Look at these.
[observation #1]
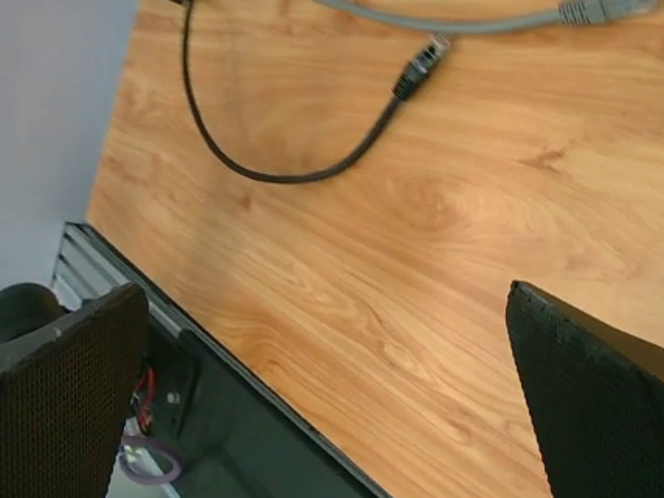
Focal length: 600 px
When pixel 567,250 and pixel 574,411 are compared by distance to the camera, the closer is pixel 574,411.
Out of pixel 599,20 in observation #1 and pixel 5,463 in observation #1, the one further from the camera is pixel 599,20 in observation #1.
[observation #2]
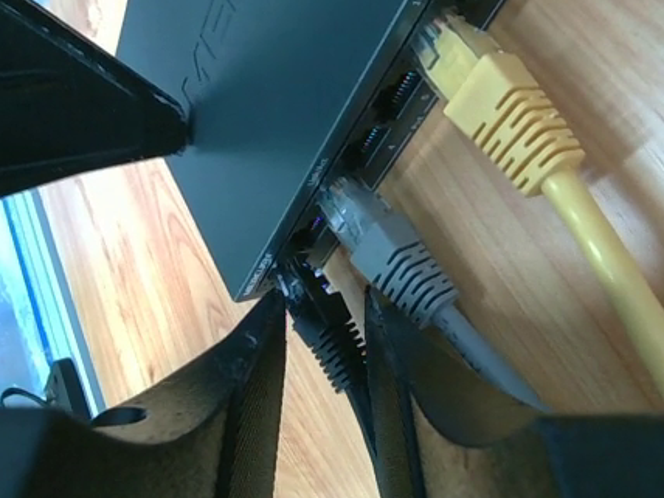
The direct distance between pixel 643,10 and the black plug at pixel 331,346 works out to 4 inches.
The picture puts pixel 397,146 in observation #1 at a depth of 15 inches.
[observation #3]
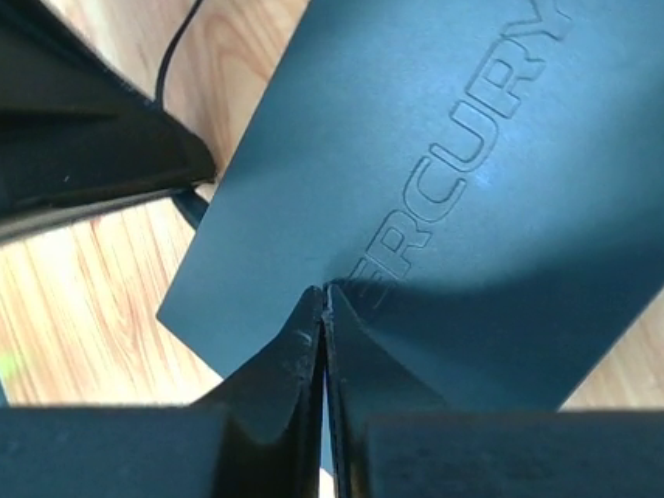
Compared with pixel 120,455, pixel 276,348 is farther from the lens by 3 inches.
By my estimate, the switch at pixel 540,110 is 5 inches from the camera.
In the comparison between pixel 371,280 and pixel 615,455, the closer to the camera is pixel 615,455.
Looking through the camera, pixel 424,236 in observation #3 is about 5 inches away.
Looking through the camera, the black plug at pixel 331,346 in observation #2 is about 5 inches away.
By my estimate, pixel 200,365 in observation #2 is 4 inches from the camera.
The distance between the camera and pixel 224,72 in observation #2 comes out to 6 inches.
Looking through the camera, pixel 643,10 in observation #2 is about 4 inches away.
